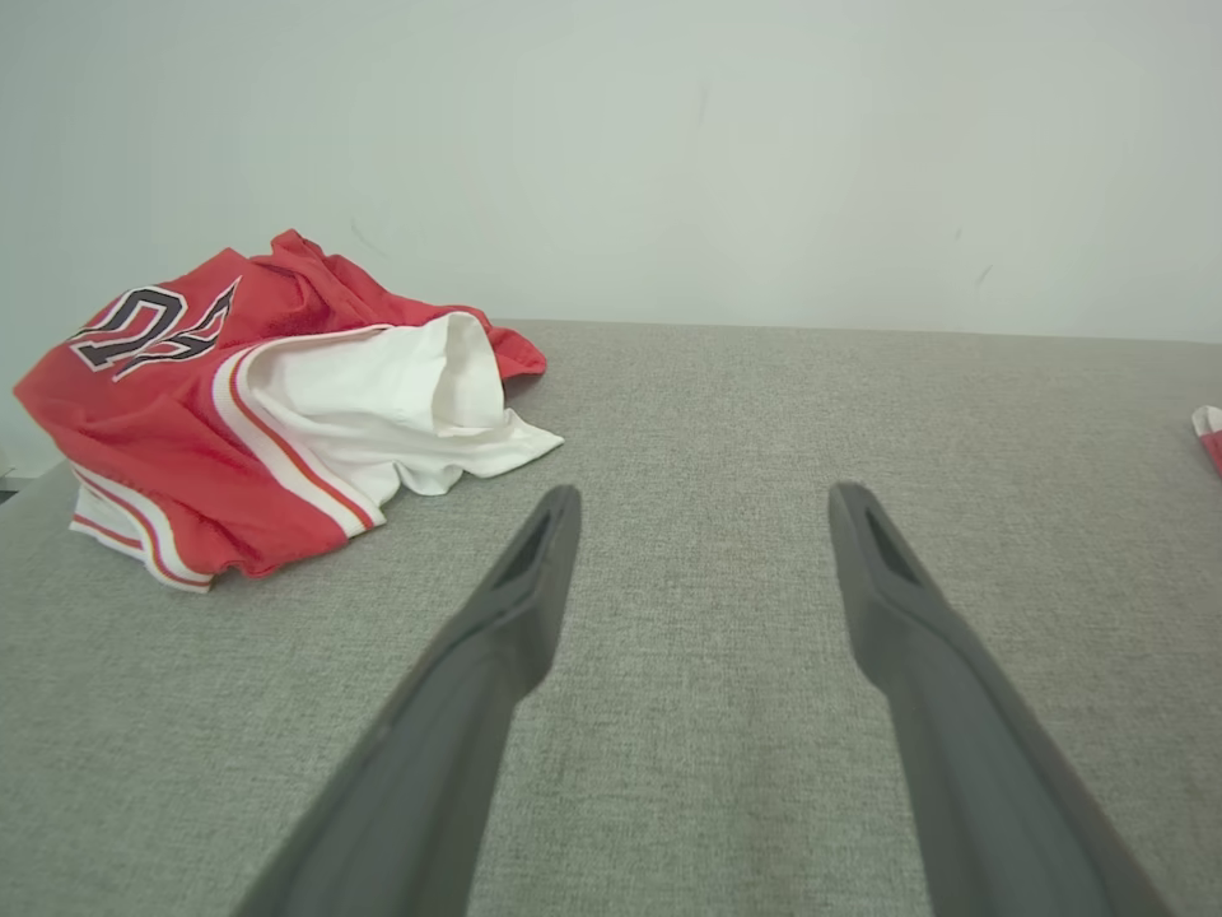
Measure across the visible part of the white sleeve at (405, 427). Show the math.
True size ≈ 7.3 cm
Edge pixels: (387, 326), (417, 491)
Size in pixels = √((417 - 387)² + (491 - 326)²) = 168 px
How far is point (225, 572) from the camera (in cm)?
22.8
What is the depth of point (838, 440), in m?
0.291
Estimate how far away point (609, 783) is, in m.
0.169
